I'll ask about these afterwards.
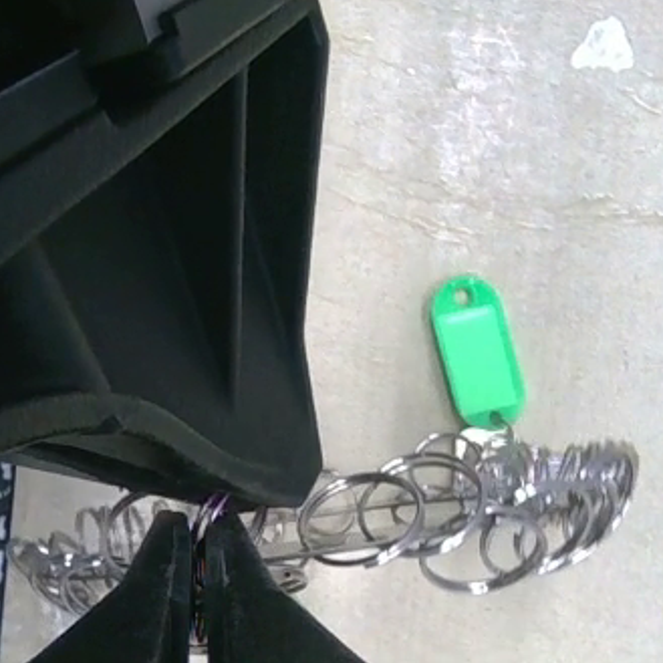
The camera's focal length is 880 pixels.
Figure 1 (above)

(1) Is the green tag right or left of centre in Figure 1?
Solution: right
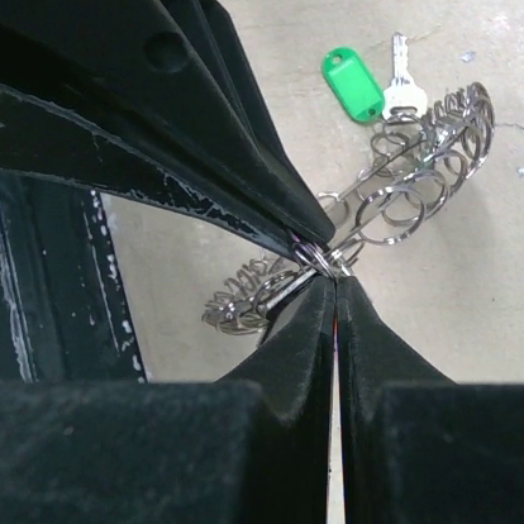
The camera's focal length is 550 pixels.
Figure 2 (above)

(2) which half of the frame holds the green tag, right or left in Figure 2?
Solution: right
